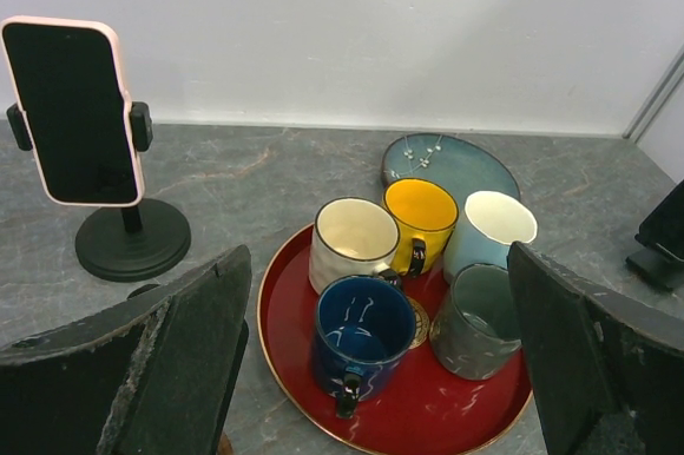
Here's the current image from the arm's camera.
If you stood opposite the camera facing the lens, which side is the round stand at pixel x=132, y=241 on, right or left?
Answer: right
With the photo rotated by two full turns, is the dark blue mug at pixel x=363, y=325 to the left or right of the pale blue mug at pixel x=493, y=225?
Answer: left
Between saying the round stand at pixel x=132, y=241 is on the photo's right and saying it is on the photo's left, which is the mistake, the second or the first?
Answer: the first
Which word wrongly describes where the yellow mug at pixel x=422, y=213 is relative to the pink phone at pixel x=73, y=111, right or left?
Answer: left
The pink phone at pixel x=73, y=111 would fall on which page of a book spread, left or right, if the image is printed mirrored?
Answer: right
